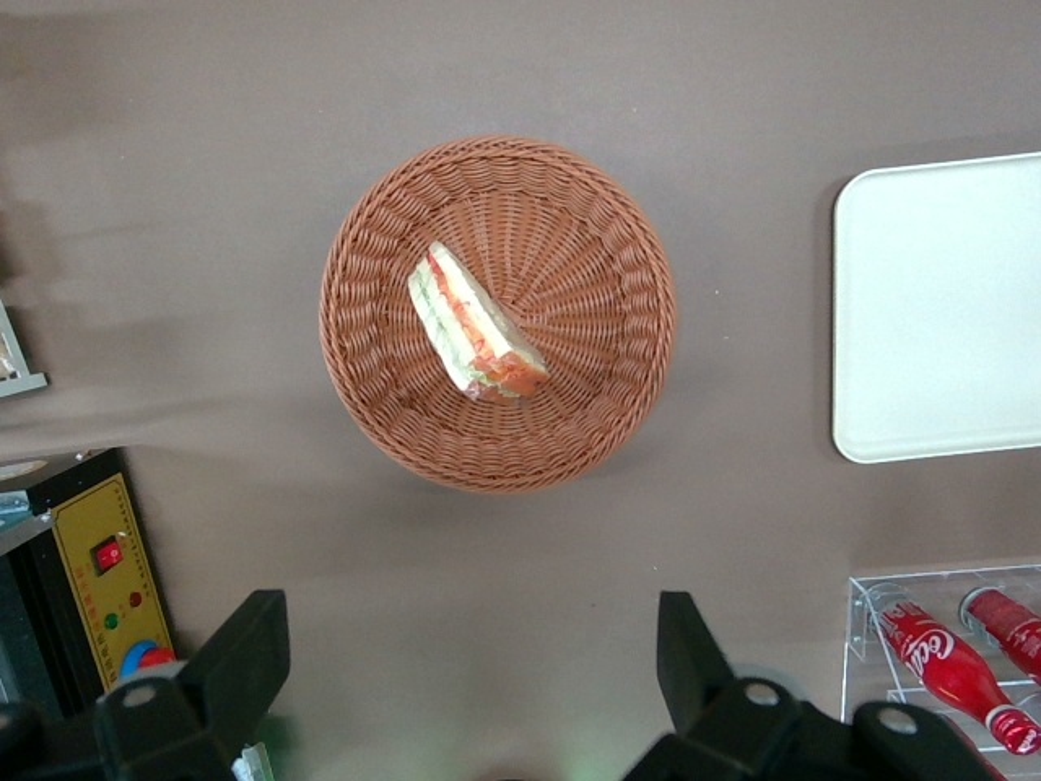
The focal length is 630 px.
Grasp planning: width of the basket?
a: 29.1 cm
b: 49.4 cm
a: 29.1 cm
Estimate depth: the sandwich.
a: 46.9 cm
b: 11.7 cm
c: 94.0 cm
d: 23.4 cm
a: 46.9 cm
